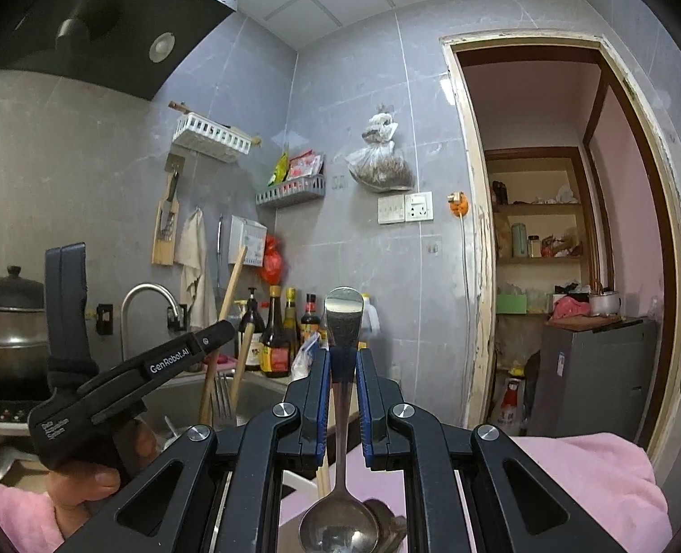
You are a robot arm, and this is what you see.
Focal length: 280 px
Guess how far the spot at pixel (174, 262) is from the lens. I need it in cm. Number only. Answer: 71.8
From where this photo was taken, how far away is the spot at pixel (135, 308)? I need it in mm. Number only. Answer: 612
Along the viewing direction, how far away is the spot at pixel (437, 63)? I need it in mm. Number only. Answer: 742
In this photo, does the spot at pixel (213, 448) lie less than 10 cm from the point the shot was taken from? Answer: Yes
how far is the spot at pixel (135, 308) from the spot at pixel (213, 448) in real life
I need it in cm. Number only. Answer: 76.9
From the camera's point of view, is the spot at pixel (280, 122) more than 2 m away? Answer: No
